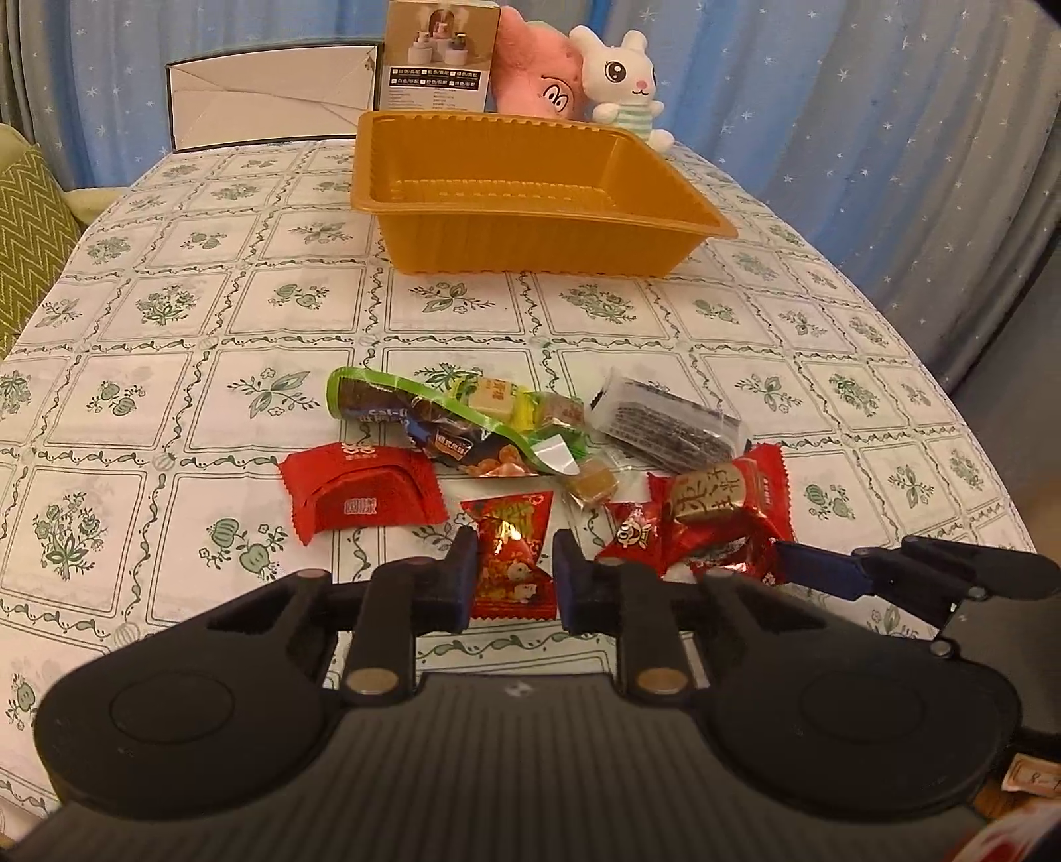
Q1. If someone at the camera is told to take the leftmost of the two, which do they pick, the red snack packet located at (340, 486) or the white bunny plush located at (617, 76)?
A1. the red snack packet

Q2. Cutting a strip off one side of this photo to lose the red snack packet located at (340, 486) but keep the pink plush located at (536, 73), which side should I cut, left or right?
A2. left

